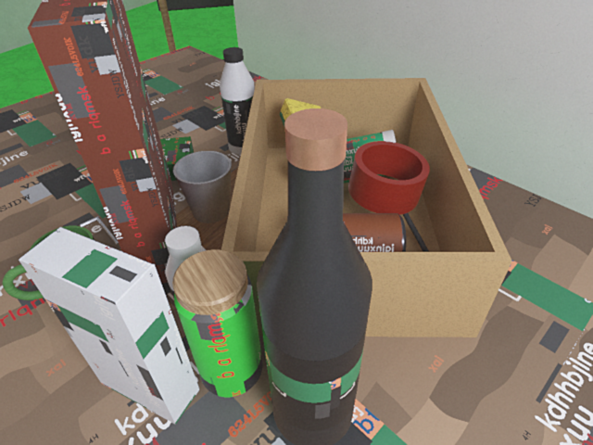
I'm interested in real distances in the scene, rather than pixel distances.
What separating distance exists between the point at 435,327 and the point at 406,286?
0.079 m

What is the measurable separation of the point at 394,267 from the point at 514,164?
1.820 feet

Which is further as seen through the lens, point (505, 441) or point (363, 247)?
point (363, 247)

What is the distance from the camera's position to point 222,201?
1.913ft

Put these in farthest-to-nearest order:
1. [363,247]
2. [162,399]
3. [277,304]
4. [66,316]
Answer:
[363,247]
[162,399]
[66,316]
[277,304]

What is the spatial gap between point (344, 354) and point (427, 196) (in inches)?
15.01

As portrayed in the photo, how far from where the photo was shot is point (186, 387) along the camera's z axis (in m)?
0.397

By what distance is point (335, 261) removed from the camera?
0.244m

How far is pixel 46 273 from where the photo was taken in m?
0.297

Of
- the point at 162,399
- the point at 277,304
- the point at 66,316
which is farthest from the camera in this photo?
the point at 162,399

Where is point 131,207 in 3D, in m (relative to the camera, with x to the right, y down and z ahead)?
(-0.169, -0.016, 0.440)

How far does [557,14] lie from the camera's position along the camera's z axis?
0.647 metres

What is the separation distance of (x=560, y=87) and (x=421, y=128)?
0.255m

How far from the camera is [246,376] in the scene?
0.399 meters

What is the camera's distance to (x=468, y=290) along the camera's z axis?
0.408m

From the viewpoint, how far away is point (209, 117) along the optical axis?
82.9cm

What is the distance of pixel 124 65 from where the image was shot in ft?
1.275

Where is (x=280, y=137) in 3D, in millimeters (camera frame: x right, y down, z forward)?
(-27, -143, 723)

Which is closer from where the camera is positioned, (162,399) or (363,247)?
(162,399)

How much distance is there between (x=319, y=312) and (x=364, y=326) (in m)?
0.051

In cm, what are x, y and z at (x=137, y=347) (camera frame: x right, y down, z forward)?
(-11.5, 9.0, 31.0)

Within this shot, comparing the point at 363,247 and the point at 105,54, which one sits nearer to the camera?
the point at 105,54

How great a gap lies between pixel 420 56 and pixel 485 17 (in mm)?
144
